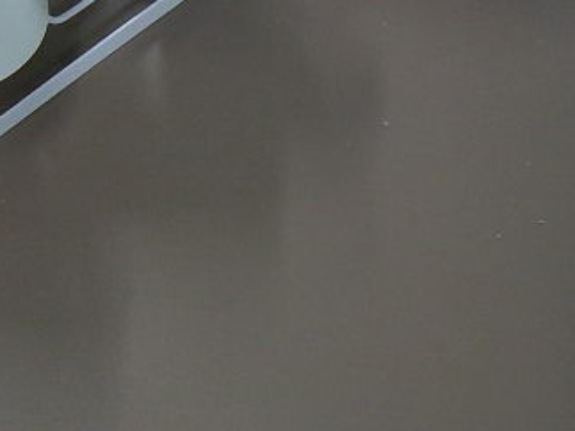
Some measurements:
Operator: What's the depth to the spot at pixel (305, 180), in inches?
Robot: 16.1 inches.
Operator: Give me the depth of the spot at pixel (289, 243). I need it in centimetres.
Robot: 40.5 centimetres.
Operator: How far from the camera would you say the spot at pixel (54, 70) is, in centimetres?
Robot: 42.9 centimetres.
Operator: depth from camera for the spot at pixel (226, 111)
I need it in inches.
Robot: 16.5 inches.
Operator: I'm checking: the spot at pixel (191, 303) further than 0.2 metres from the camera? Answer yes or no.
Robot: Yes.
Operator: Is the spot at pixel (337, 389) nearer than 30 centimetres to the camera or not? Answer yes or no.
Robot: No.
